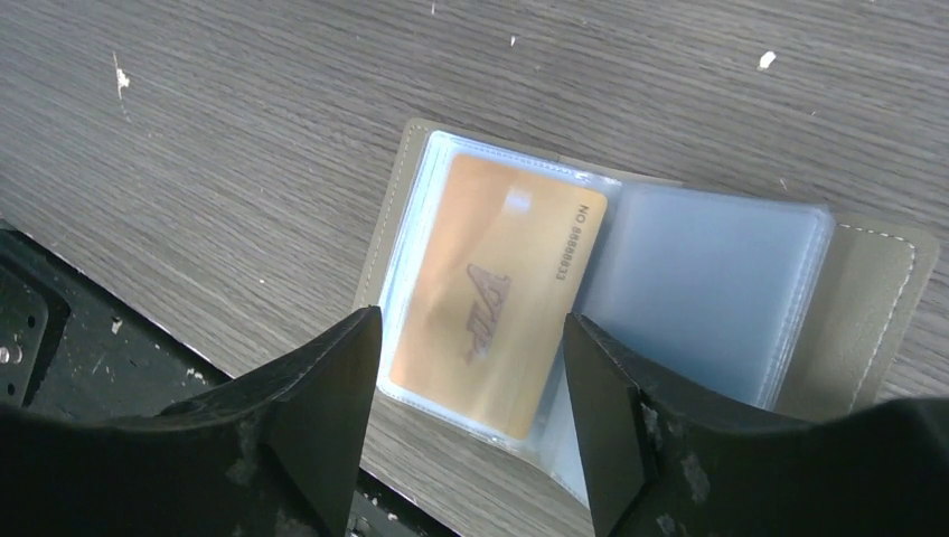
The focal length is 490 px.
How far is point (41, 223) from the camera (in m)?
0.256
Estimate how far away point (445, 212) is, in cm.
16.7
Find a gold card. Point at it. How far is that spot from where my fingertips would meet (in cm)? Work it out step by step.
Where the fingertips would meet: at (467, 325), depth ≈ 14.9 cm
Gold card: at (518, 220), depth ≈ 15.8 cm
Forward = object depth - fingertip depth = 15.8 - 14.9 = 0.9 cm
Right of the fingertips ≈ 1.7 cm
Down from the fingertips ≈ -3.3 cm
Distance = sqrt(forward^2 + right^2 + down^2) = sqrt(0.9^2 + 1.7^2 + (-3.3)^2) = 3.8 cm
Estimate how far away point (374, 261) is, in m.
0.189
